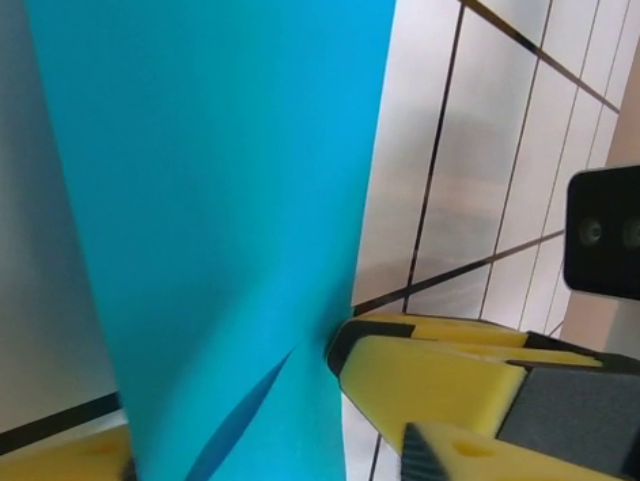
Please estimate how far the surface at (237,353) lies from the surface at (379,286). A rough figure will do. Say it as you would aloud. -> eight centimetres
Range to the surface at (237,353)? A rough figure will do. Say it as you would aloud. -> eleven centimetres
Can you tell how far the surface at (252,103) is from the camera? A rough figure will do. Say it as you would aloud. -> ten centimetres
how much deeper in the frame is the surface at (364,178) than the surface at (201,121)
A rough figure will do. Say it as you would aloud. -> five centimetres
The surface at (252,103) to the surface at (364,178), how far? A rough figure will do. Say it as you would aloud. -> five centimetres
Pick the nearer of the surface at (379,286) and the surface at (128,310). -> the surface at (128,310)
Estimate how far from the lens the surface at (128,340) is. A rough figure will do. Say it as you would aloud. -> nine centimetres
